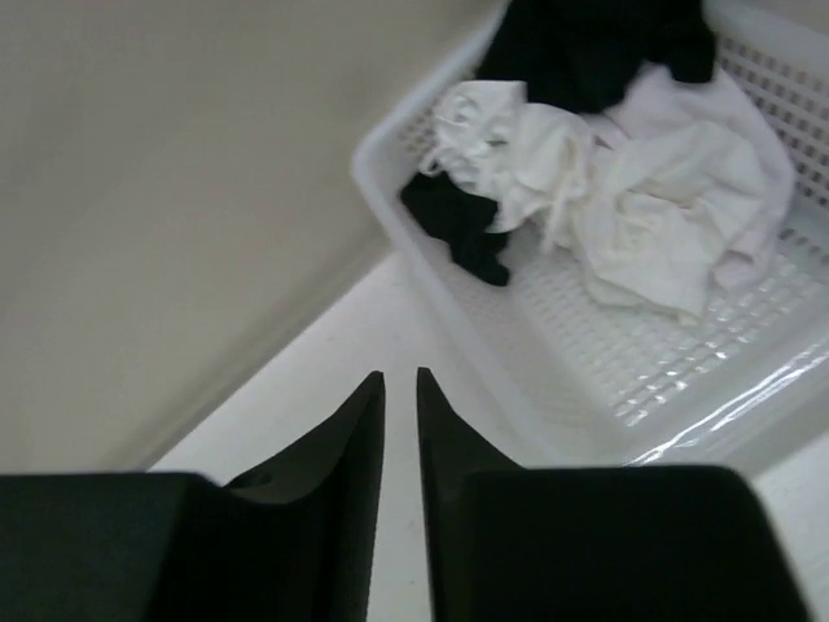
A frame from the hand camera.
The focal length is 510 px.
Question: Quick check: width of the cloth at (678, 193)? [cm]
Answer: 10.2 cm.

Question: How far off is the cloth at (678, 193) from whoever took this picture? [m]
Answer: 0.352 m.

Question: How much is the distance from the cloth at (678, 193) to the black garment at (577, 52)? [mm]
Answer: 123 mm.

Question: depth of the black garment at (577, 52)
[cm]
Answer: 35.9 cm.

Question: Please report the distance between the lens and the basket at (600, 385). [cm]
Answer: 36.4 cm.

